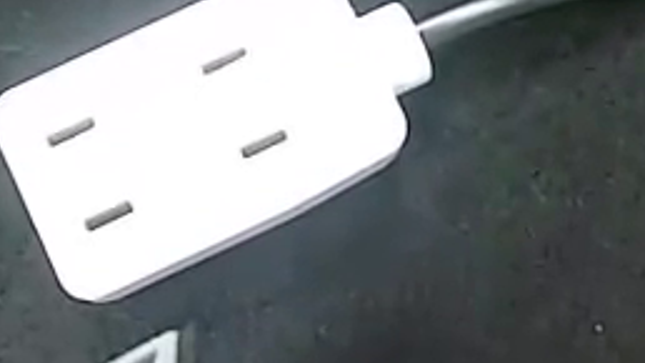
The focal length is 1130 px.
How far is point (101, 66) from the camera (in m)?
0.146
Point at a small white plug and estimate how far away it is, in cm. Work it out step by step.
Position in the image: (206, 126)
Opposite edges: (29, 209), (417, 29)
Apparent size = √((417 − 29)² + (209 − 29)²) = 428 px
Real size ≈ 5.7 cm
Distance from the camera = focal length × real size / apparent size = 1130 × 5.7 / 428 = 15.0 cm
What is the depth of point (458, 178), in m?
0.162
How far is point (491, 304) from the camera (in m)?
0.161
